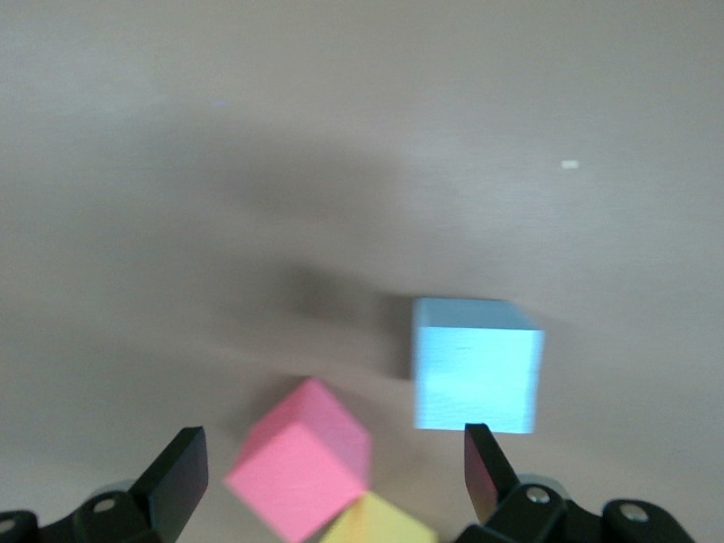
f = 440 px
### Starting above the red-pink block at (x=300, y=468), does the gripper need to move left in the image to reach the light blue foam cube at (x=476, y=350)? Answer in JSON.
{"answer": "no"}

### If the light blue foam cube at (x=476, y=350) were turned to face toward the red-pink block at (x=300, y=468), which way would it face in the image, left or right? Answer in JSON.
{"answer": "left"}

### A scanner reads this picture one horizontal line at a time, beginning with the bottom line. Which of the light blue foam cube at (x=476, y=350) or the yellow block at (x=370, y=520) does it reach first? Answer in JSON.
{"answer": "the yellow block"}

